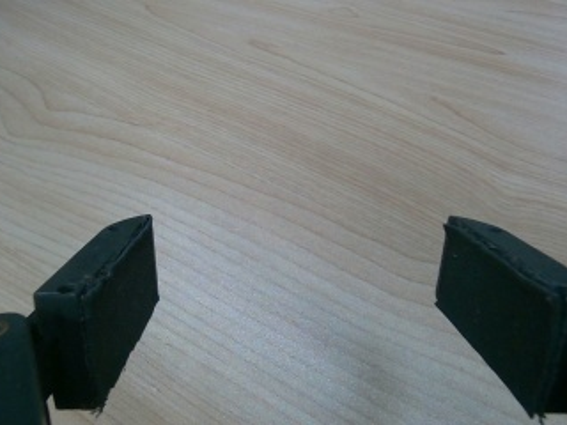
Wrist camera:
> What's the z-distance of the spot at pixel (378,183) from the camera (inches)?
7.2 in
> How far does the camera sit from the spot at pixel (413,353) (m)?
0.143 m
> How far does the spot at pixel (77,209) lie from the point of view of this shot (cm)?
17.6 cm
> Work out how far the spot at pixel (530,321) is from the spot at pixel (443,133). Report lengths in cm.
14.8 cm
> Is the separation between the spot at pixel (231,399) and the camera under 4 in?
no
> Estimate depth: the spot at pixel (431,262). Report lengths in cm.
16.2 cm
